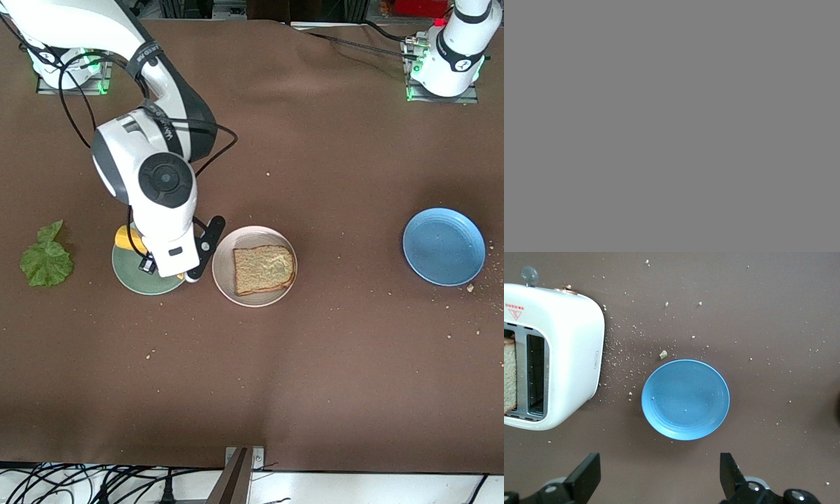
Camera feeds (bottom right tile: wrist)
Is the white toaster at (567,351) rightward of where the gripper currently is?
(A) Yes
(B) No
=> B
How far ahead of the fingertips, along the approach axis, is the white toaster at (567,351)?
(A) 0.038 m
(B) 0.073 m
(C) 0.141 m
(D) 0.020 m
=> C
